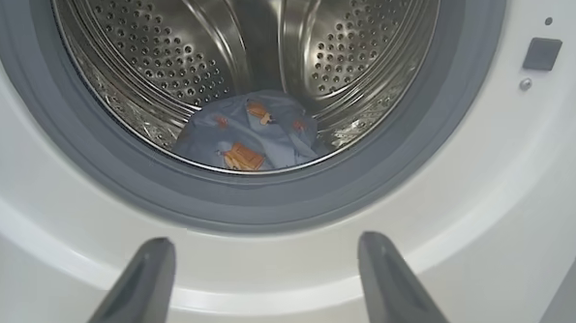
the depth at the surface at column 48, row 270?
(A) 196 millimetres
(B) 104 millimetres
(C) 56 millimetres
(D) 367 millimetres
D
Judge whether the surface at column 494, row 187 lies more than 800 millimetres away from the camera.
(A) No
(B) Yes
A
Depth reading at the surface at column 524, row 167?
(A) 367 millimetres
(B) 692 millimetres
A
